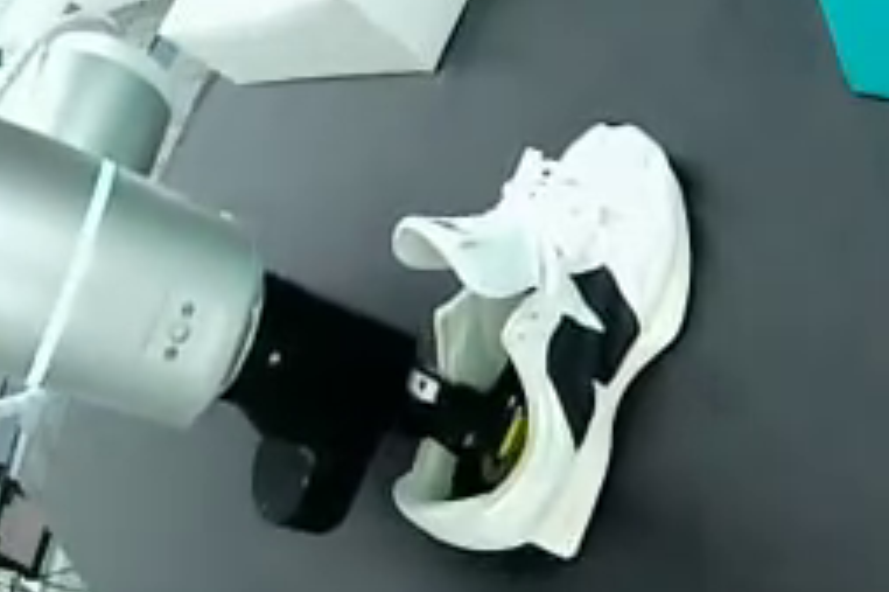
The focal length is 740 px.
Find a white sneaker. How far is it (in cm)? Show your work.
Location: (575, 267)
Edges: (539, 156), (545, 548)
Apparent span = √((545 - 539)² + (548 - 156)²) = 392 px
Actual span ≈ 24.4 cm
Depth = focal length × actual span / apparent span = 740 × 24.4 / 392 = 46.1 cm
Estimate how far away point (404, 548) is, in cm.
53.6
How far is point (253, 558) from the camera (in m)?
0.633
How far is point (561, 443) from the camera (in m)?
0.406
